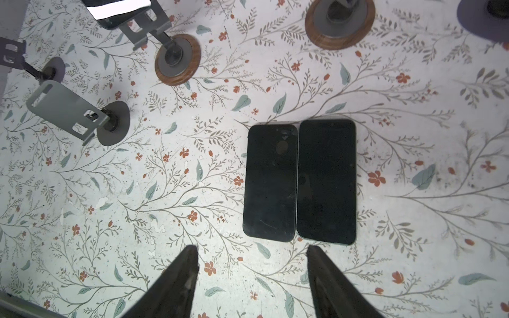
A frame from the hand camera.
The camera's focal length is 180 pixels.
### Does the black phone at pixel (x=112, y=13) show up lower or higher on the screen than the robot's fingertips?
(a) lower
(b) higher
(b) higher

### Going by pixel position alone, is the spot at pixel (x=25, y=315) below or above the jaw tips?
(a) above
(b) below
(b) below

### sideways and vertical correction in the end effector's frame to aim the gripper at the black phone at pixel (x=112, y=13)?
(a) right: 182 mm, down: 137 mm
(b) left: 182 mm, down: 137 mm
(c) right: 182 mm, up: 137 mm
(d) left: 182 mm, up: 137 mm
(d) left: 182 mm, up: 137 mm

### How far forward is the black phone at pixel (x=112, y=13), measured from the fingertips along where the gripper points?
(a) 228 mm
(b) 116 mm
(a) 228 mm

